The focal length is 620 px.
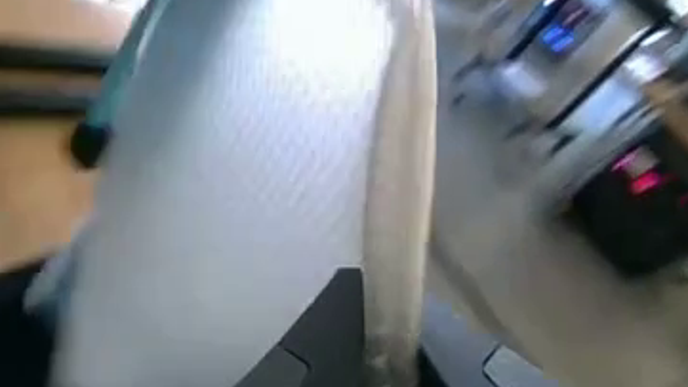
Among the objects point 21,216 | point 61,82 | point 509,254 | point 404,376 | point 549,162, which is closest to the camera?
point 404,376

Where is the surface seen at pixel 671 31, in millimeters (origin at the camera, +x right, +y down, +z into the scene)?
(1724, -855, 3329)

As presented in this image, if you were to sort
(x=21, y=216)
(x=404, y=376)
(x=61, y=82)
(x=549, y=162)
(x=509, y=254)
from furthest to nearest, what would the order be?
1. (x=549, y=162)
2. (x=509, y=254)
3. (x=61, y=82)
4. (x=21, y=216)
5. (x=404, y=376)

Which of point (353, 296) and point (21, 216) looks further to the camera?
point (21, 216)

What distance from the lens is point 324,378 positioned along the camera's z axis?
0.066m

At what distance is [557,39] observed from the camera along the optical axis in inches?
155.81

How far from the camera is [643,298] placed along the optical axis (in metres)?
3.094

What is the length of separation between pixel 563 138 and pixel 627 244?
2.675 feet

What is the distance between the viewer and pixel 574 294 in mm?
2753

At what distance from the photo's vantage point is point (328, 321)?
81 mm

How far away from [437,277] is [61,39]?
6.206ft

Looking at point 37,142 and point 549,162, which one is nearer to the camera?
point 37,142

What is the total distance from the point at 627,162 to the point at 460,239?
1.046 metres

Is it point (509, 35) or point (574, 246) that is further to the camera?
point (509, 35)

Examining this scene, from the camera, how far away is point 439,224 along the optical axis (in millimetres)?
2558

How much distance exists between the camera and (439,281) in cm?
228.0

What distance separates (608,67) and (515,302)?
173.3 centimetres

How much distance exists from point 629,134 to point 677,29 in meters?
0.701

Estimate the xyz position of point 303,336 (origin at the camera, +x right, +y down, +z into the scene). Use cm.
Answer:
(-0.5, 1.8, 7.6)

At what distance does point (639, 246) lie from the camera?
3.016 meters

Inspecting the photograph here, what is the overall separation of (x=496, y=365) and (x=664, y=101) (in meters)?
3.058

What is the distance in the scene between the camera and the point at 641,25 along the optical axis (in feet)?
11.077

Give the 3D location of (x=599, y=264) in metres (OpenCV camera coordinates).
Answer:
(1.243, 0.345, 3.082)
